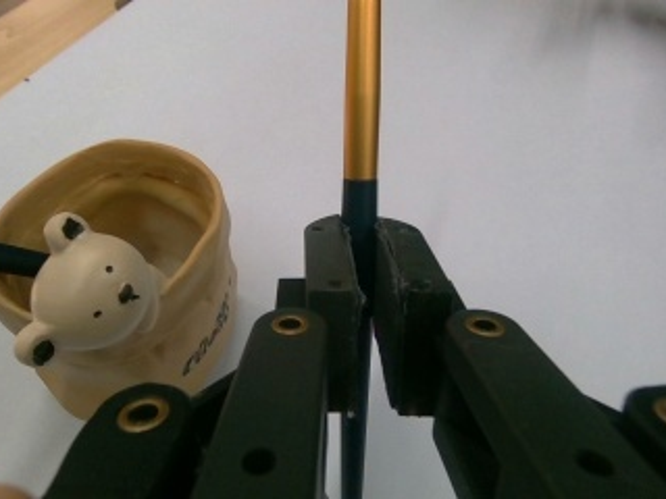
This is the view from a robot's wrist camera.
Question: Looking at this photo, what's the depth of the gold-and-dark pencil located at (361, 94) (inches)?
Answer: Around 4 inches

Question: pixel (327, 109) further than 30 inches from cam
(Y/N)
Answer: N

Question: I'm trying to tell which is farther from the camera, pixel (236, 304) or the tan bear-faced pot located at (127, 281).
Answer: Pixel (236, 304)

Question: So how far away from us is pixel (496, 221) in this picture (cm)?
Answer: Around 26 centimeters

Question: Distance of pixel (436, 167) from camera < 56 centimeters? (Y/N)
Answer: Y

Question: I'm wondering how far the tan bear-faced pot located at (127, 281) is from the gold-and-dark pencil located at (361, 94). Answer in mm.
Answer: Around 69 millimeters

